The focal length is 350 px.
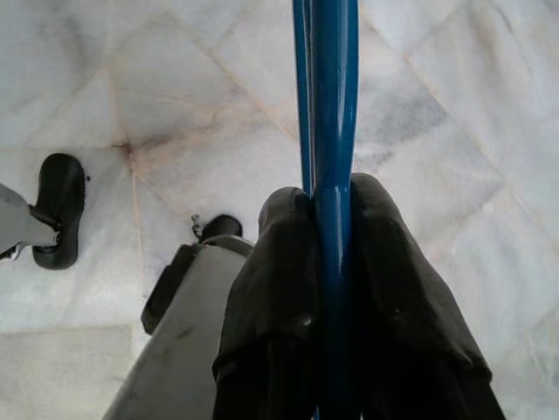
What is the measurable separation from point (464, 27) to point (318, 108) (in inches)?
29.77

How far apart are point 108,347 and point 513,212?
809mm

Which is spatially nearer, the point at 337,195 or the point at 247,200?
the point at 337,195

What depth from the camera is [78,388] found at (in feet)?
2.021

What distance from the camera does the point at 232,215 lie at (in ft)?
2.053

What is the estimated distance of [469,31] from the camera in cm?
66.5

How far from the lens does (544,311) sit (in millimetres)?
720

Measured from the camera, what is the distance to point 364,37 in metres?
0.635

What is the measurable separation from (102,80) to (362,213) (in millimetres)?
626

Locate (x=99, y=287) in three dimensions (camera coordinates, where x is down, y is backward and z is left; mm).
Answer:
(143, -609, 314)

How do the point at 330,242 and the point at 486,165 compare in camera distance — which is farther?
the point at 486,165

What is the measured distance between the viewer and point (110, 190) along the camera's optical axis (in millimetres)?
595

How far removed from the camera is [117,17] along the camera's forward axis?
57.4cm

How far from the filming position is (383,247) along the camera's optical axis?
0.065 m

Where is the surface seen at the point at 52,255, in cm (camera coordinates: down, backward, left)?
(8.3, -56.7, 36.8)

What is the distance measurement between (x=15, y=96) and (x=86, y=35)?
150mm
